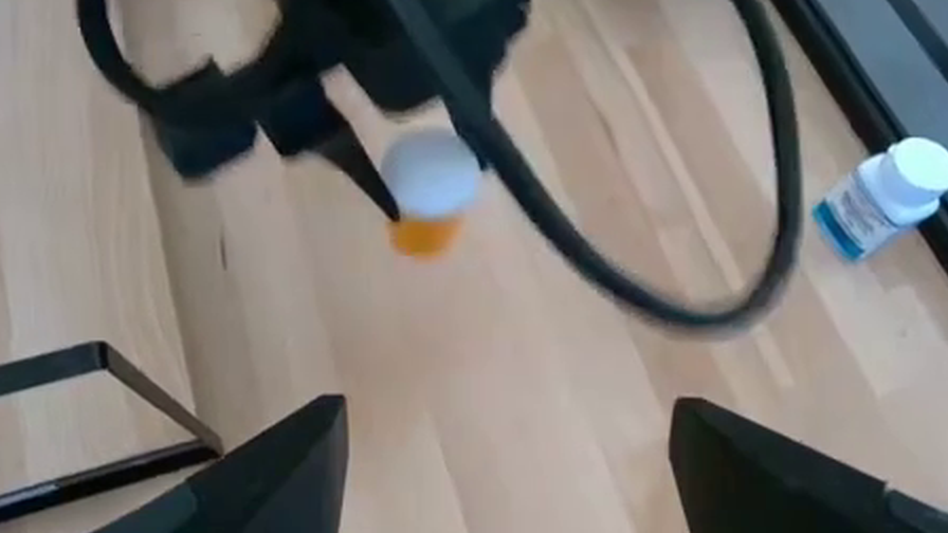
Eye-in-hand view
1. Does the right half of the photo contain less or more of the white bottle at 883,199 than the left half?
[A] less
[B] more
B
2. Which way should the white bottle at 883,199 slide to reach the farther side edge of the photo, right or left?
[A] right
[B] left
B
